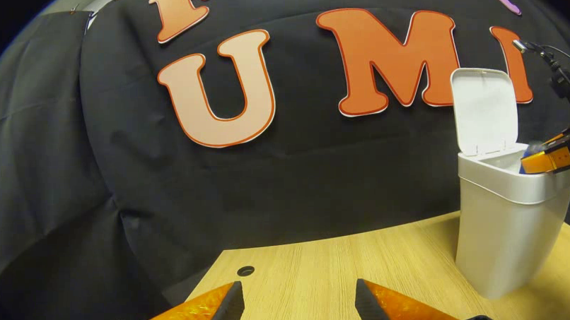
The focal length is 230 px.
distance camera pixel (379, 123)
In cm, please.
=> 19.8 centimetres
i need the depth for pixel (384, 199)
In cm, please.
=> 23.1 centimetres
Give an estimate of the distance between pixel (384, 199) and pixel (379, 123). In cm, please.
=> 9.7 centimetres
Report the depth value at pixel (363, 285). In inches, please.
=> 4.5 inches
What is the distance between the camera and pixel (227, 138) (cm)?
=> 22.6 centimetres
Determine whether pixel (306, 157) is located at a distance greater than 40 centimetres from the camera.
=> No
